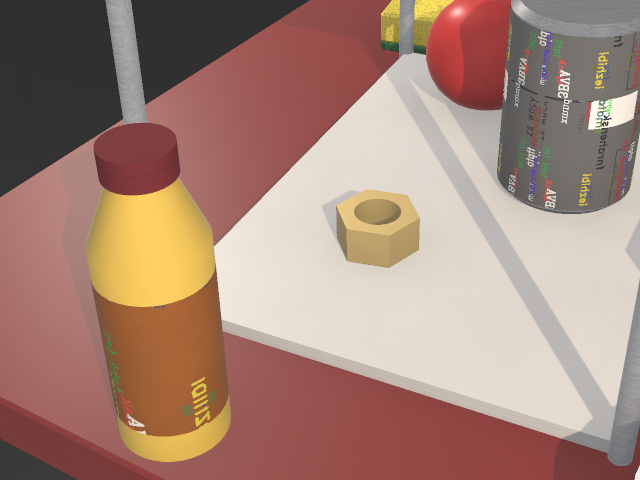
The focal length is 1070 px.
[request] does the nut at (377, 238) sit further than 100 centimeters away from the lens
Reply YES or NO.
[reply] NO
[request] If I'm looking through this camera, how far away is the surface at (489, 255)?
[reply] around 54.8 centimeters
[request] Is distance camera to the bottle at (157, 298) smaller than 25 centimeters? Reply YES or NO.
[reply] NO
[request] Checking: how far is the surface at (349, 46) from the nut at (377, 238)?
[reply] around 27.9 centimeters
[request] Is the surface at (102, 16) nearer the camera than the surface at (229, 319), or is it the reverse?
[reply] the surface at (229, 319)
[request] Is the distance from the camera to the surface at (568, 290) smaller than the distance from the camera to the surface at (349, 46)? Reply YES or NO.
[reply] YES
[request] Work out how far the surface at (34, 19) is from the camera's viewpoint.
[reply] around 306.9 centimeters
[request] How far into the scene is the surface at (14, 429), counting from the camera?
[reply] around 48.7 centimeters
